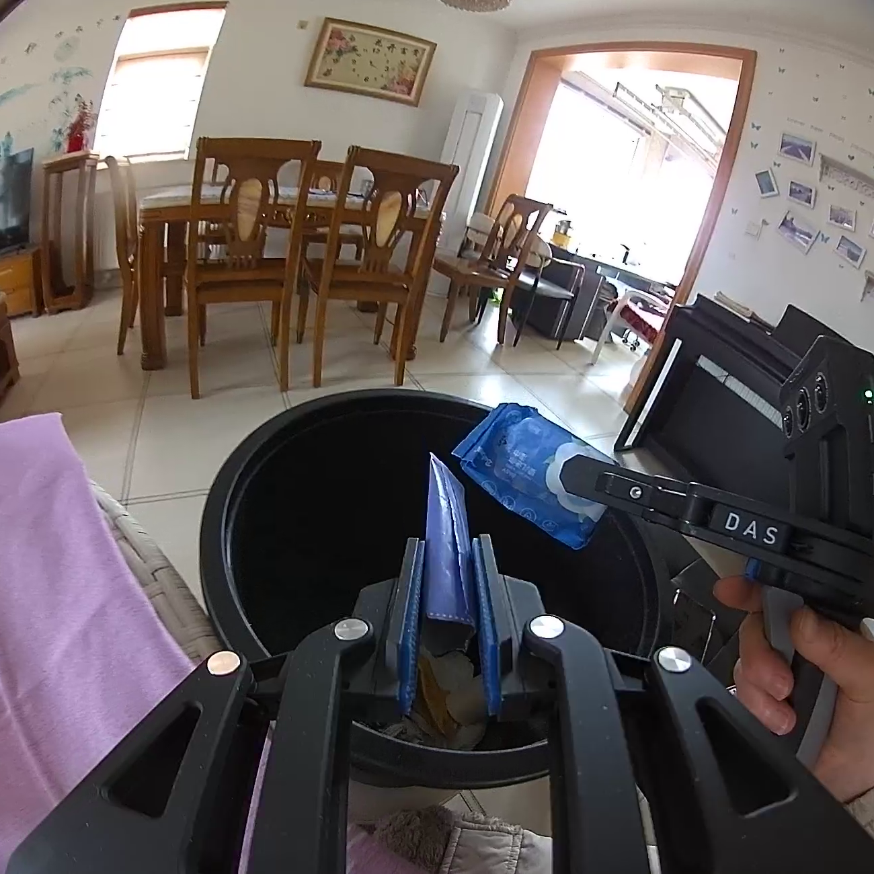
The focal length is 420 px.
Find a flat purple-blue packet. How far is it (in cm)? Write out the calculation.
Position in the image: (446, 511)
Edge pixels: (425, 541), (470, 539)
Span in the image = √((470 − 425)² + (541 − 539)²) = 45 px
Physical span ≈ 1.4 cm
Distance from the camera = focal length × physical span / span in the image = 420 × 1.4 / 45 = 13.1 cm
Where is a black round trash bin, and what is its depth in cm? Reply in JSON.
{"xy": [236, 484], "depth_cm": 20.7}
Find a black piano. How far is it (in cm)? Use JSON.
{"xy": [729, 402], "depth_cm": 171.9}
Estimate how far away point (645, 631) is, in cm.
22.9
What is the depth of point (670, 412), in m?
2.064
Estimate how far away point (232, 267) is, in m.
1.367
